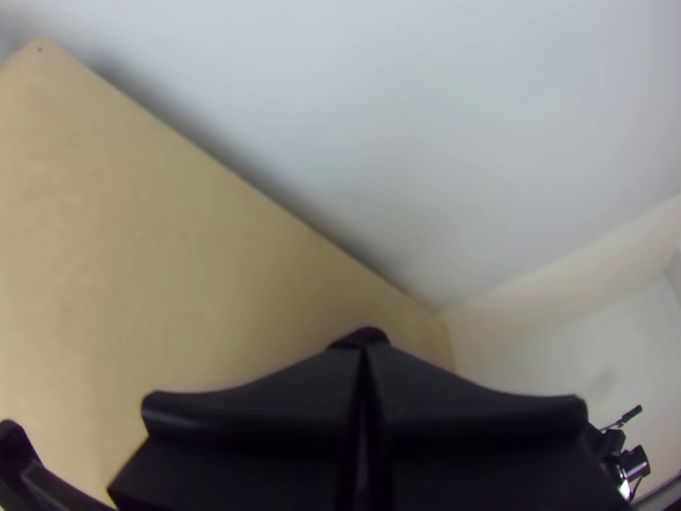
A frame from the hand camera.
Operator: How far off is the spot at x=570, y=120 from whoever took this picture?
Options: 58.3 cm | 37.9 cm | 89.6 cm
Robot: 58.3 cm
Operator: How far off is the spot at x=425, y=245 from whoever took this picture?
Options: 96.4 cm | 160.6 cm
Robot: 96.4 cm
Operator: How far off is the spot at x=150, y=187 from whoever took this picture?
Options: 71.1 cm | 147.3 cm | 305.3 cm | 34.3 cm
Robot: 34.3 cm
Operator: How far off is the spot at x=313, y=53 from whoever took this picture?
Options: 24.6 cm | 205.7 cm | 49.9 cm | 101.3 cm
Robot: 49.9 cm
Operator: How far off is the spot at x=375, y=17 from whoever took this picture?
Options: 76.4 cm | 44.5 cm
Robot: 44.5 cm
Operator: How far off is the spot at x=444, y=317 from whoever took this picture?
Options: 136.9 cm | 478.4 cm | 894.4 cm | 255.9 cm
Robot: 136.9 cm
